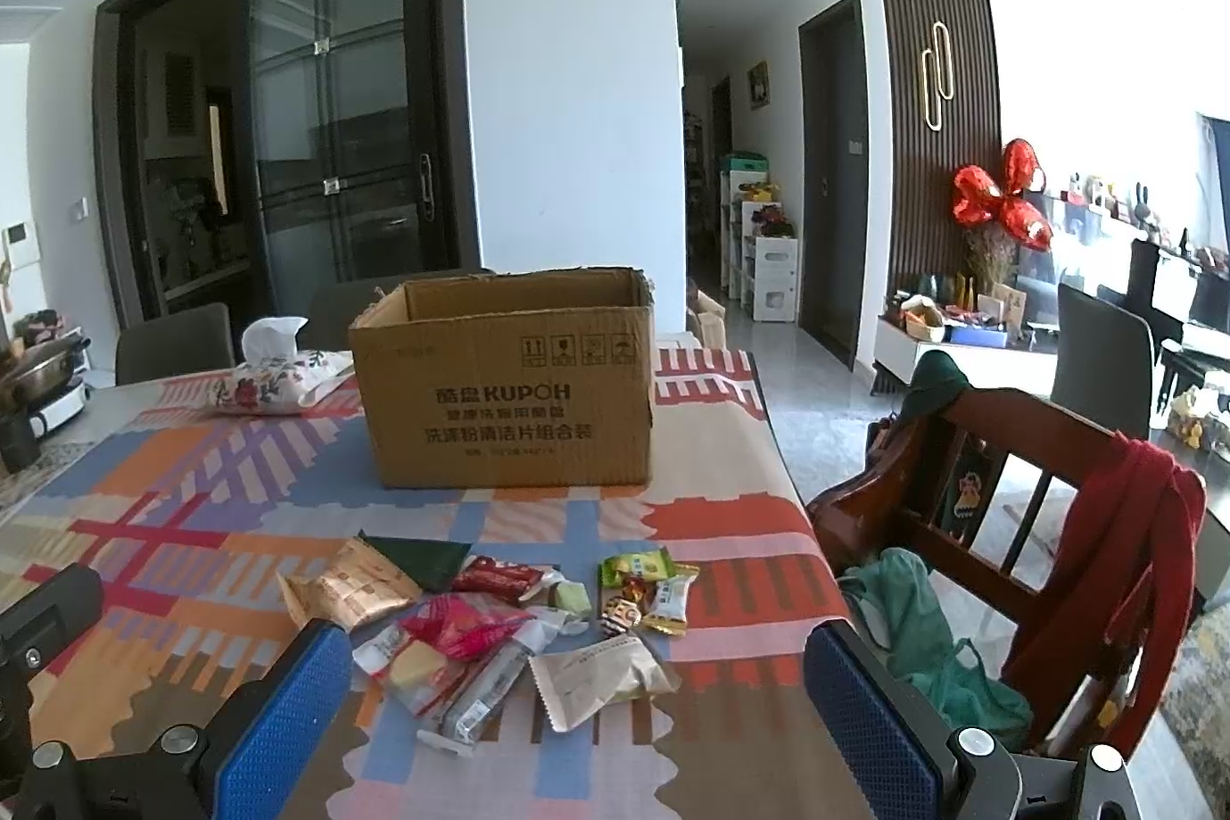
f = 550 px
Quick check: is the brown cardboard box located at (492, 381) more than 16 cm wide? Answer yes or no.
yes
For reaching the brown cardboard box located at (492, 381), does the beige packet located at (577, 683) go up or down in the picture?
up
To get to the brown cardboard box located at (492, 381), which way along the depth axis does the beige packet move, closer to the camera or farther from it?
farther
